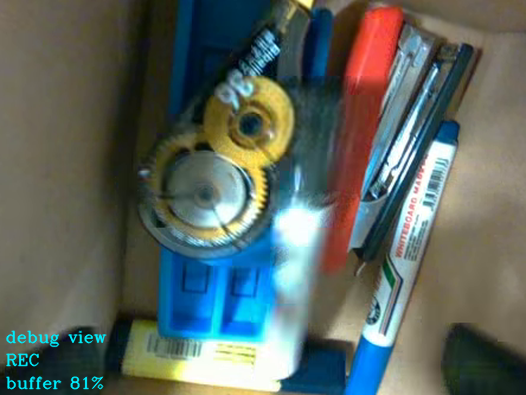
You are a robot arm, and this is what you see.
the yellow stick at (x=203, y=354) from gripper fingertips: 97 mm.
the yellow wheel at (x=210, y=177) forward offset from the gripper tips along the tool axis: 46 mm.
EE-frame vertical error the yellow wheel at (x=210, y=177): 29 mm up.
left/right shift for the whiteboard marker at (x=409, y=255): 61 mm right.
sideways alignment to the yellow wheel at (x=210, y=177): 18 mm left.
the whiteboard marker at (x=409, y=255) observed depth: 166 mm.
